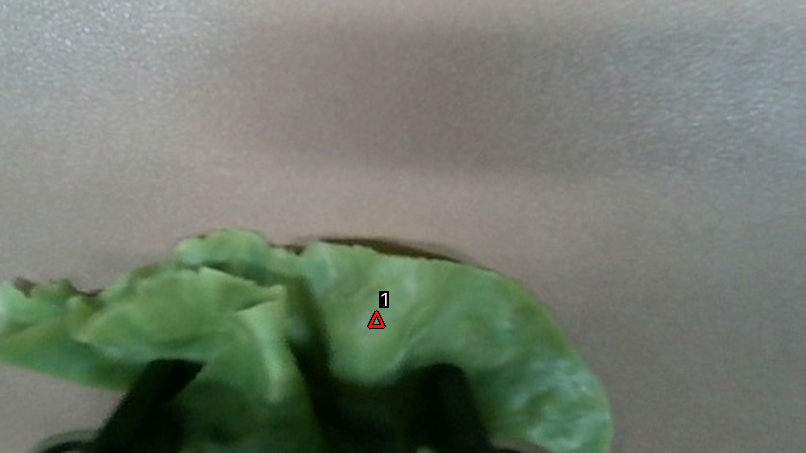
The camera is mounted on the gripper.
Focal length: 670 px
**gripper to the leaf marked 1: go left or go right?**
right

